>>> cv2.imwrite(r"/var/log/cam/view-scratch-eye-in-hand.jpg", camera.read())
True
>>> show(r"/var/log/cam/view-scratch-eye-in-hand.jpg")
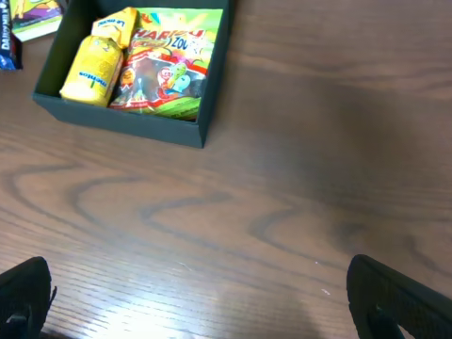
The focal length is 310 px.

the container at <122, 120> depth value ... 36 centimetres.
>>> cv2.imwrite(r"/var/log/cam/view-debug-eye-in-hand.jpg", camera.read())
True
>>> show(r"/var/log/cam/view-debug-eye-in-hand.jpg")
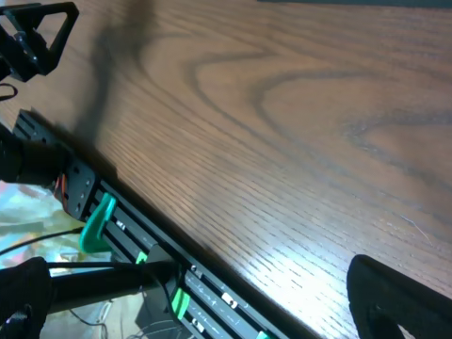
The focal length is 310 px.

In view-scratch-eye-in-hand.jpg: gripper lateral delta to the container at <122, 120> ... Left: 9 centimetres.
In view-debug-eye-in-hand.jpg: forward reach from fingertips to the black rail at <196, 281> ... 14 centimetres.
